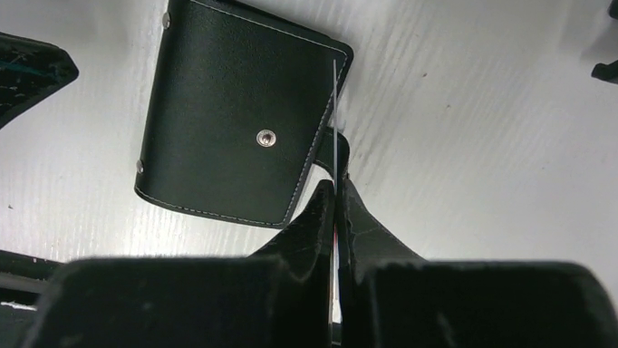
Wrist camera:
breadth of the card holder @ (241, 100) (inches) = 3.1
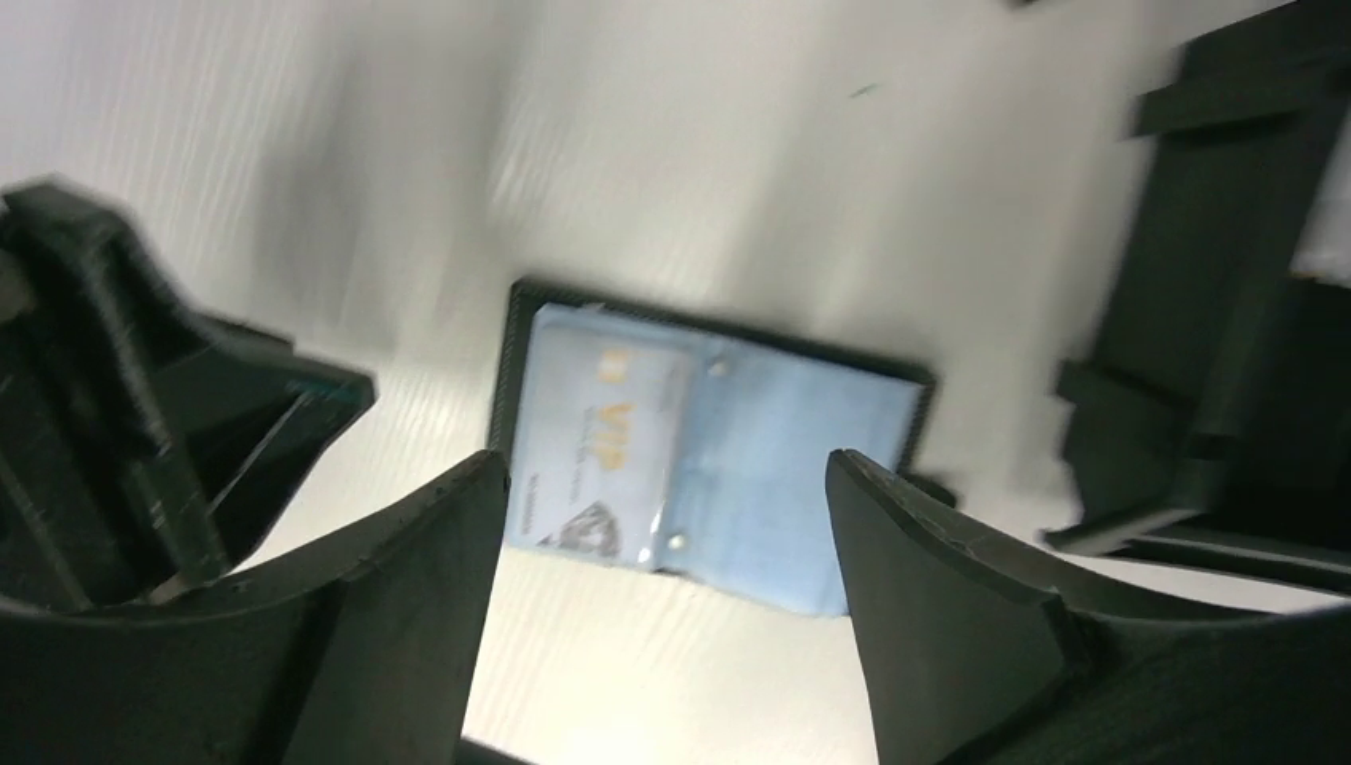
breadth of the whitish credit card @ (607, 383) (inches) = 2.3
